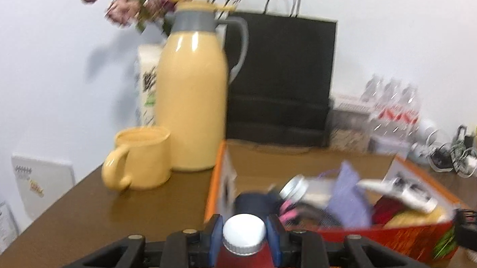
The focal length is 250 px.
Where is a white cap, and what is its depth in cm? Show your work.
Location: (244, 234)
Edge pixels: (244, 213), (244, 257)
Size in the image = 257 - 213 = 44 px
Physical size ~ 2.4 cm
Distance from the camera = focal length * physical size / size in the image = 250 * 2.4 / 44 = 13.6 cm
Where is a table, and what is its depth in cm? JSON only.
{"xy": [78, 210], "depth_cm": 30.1}
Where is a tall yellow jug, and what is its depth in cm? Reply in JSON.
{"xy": [191, 105], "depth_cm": 42.1}
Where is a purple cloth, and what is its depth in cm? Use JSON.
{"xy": [350, 196], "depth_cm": 31.7}
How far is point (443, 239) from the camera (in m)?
0.220
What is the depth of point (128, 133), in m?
0.411
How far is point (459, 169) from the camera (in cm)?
58.0
